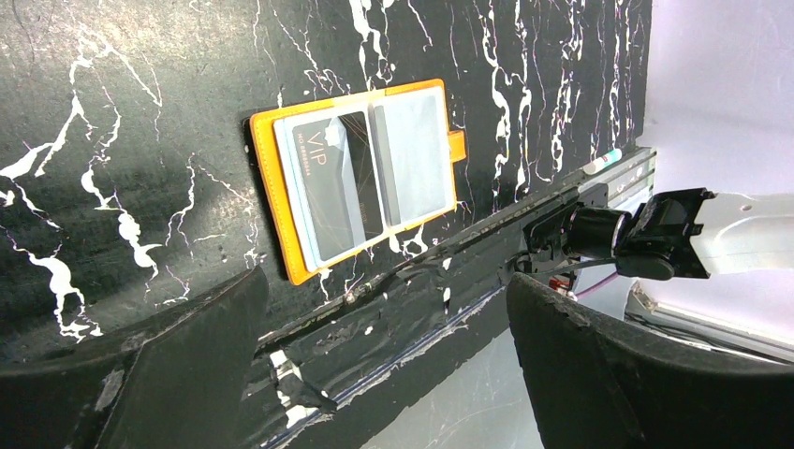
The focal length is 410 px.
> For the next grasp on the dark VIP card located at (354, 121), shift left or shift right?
Left, judging by the image.
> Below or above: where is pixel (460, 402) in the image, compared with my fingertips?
In the image, pixel (460, 402) is below the fingertips.
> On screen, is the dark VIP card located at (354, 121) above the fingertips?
Yes.
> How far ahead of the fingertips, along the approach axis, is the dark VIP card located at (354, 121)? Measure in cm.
13.2 centimeters along the approach axis.
